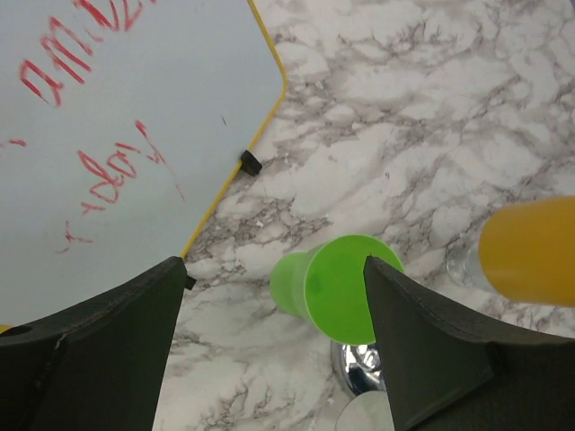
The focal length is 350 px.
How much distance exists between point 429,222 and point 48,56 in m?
0.438

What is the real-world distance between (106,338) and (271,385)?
1.145ft

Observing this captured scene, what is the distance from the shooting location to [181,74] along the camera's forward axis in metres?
0.299

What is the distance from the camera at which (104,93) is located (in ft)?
0.832

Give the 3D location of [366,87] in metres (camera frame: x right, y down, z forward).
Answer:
(0.105, -0.183, 0.485)

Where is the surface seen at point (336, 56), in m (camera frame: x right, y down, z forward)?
(0.063, -0.226, 0.482)

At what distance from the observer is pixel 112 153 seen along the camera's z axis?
0.273m

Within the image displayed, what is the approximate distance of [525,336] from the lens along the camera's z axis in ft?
0.224

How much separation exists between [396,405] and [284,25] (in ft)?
1.593

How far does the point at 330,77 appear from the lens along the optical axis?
0.474 m

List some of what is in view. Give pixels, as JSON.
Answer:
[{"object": "green glass", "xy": [331, 288]}]

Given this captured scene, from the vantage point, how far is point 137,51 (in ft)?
0.863

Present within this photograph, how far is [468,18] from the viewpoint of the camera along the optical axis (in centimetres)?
55.0

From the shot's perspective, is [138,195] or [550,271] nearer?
[550,271]

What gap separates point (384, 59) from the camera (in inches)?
19.69

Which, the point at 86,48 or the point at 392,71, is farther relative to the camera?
the point at 392,71

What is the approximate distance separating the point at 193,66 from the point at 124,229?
0.507 ft
